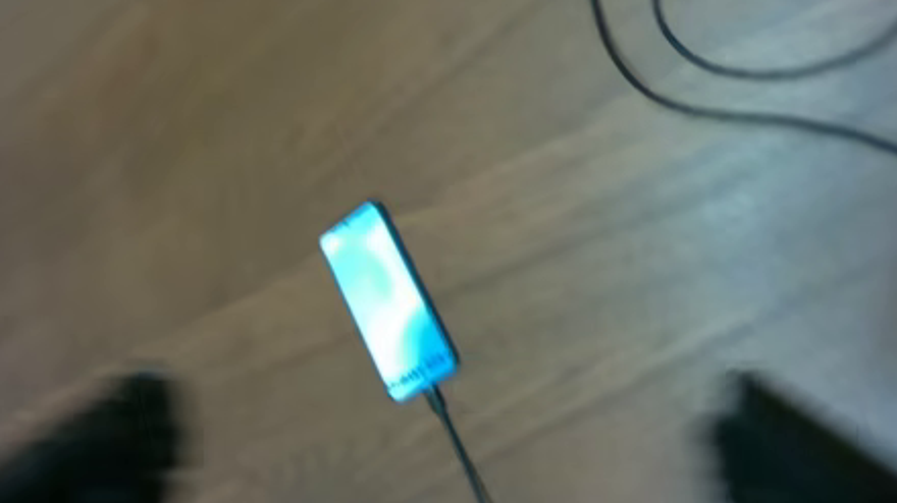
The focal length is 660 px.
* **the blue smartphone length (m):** 0.161
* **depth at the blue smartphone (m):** 0.559
